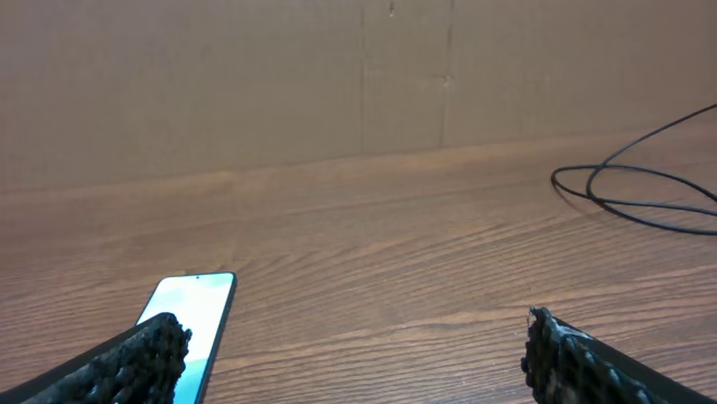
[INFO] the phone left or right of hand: left
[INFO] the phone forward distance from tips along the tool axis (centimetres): 19.4
